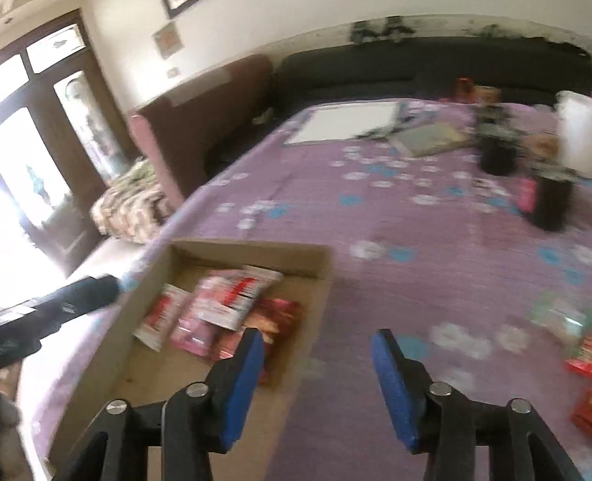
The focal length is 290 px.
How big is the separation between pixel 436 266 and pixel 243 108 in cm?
150.9

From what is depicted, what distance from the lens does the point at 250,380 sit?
0.089 m

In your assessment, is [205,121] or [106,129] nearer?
[205,121]

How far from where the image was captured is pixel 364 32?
118.3 cm

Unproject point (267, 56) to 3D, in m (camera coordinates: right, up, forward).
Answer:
(-0.208, 1.219, 1.608)

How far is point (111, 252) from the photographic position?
6.956ft

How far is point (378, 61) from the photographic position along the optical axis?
1.163 m

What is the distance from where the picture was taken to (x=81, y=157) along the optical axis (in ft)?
7.263

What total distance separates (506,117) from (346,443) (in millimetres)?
413

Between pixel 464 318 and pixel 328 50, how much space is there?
157.2cm

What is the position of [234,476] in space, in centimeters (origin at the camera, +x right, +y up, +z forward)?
(-4.5, -15.5, 13.9)

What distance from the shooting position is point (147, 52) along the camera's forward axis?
1.907 m

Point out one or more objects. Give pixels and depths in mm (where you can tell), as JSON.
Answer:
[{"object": "white container", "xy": [584, 136]}, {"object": "white board", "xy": [346, 120], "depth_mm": 520}, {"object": "dark sofa", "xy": [401, 67], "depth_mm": 1118}, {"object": "booklet", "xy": [431, 136], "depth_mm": 385}]

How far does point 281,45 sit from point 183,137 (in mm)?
912

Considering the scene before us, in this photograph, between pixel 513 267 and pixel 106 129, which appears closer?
pixel 513 267

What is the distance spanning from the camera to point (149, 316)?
10.45 inches

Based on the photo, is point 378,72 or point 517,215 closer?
point 517,215

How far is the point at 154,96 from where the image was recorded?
7.444ft
